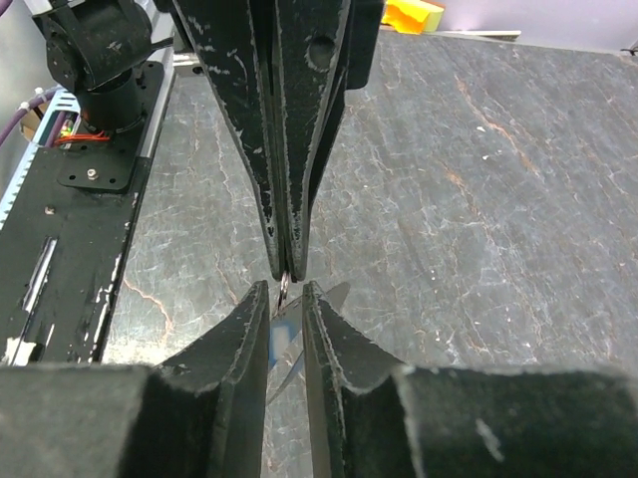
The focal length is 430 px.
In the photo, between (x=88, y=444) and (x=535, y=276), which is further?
(x=535, y=276)

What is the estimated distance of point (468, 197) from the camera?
482 mm

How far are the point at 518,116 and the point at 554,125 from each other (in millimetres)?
46

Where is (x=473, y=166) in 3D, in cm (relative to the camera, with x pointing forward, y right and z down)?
(50.7, 17.6, -8.3)

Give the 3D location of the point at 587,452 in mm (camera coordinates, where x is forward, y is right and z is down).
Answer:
(31, 18, 15)

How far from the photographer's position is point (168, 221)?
41.3 centimetres

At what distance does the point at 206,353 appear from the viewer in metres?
0.083

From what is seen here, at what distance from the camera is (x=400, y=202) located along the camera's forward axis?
0.465m

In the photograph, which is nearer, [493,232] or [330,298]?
[330,298]

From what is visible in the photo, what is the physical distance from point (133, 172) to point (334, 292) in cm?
23.8

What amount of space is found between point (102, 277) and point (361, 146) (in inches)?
12.10

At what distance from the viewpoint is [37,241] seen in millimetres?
378

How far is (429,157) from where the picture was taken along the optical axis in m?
0.505

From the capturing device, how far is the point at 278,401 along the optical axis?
13.49 inches

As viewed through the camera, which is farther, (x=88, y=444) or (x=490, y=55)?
(x=490, y=55)

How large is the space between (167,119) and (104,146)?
0.265 ft

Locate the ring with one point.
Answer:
(283, 289)

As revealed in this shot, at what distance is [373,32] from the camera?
14.9cm
